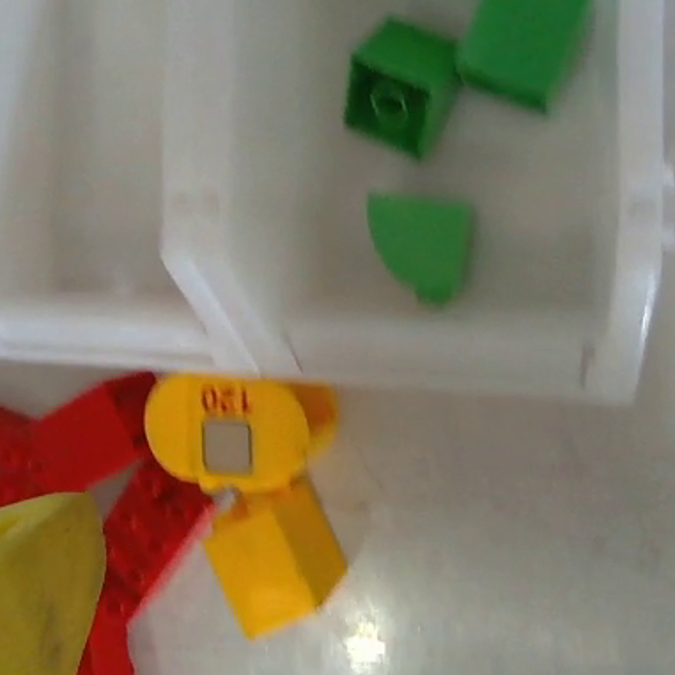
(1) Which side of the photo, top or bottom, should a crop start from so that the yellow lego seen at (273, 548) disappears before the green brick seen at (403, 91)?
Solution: bottom
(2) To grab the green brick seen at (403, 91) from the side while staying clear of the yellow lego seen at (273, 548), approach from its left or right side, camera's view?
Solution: right
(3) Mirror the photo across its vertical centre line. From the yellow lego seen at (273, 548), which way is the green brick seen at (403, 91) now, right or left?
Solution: left
